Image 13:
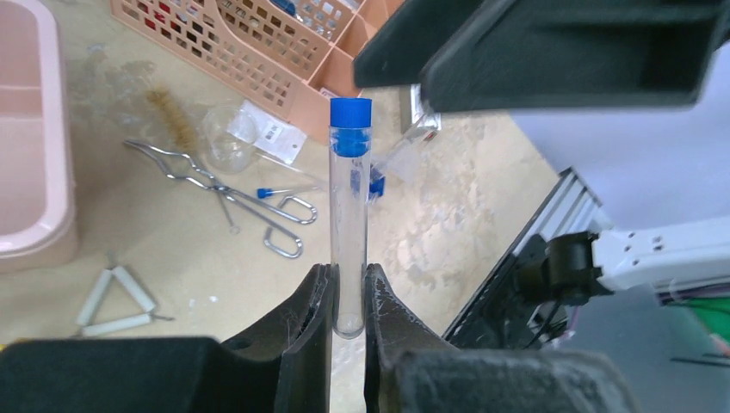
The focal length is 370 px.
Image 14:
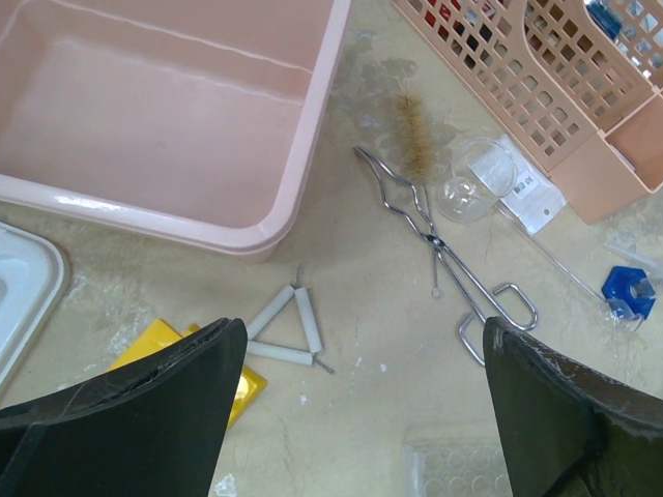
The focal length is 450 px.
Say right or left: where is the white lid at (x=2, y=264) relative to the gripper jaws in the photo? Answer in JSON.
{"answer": "left"}
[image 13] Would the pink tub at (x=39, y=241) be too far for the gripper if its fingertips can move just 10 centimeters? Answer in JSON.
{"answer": true}
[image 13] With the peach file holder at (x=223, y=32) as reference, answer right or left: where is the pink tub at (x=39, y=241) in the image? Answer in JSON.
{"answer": "left"}
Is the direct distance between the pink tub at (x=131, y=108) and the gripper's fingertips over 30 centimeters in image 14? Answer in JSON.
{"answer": true}
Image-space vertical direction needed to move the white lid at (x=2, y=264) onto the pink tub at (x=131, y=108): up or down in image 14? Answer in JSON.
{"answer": "up"}
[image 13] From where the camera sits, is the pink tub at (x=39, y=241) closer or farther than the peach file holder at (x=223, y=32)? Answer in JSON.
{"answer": "closer"}
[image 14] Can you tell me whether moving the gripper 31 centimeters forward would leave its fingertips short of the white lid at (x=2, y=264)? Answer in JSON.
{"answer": false}
